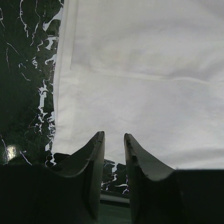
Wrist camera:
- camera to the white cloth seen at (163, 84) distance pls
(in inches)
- Close to 8.7 in.
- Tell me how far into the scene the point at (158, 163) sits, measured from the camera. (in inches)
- Its depth is about 3.3 in.
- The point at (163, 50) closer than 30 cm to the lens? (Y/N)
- Y
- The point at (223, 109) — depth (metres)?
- The camera is 0.236 m from the point at (223, 109).
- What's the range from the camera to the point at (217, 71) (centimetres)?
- I'd say 20.8 cm.
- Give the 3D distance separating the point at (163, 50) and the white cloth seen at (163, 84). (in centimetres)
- About 4.1 cm apart.
